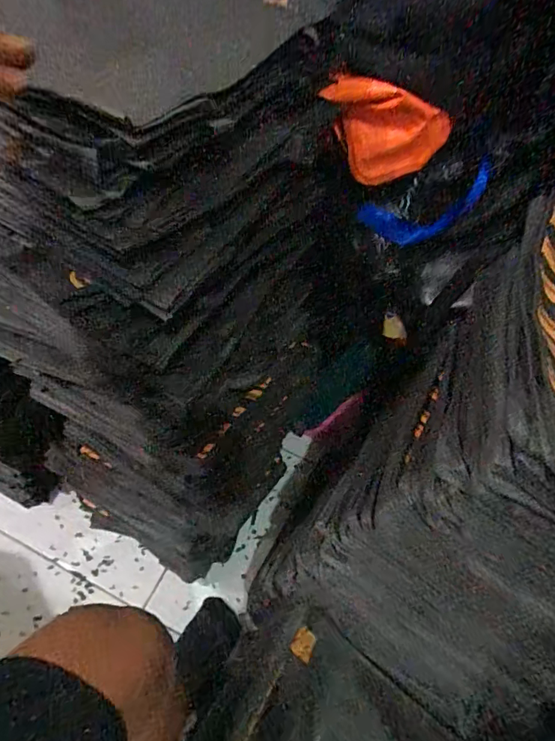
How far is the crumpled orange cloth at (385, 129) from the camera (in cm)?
51.4
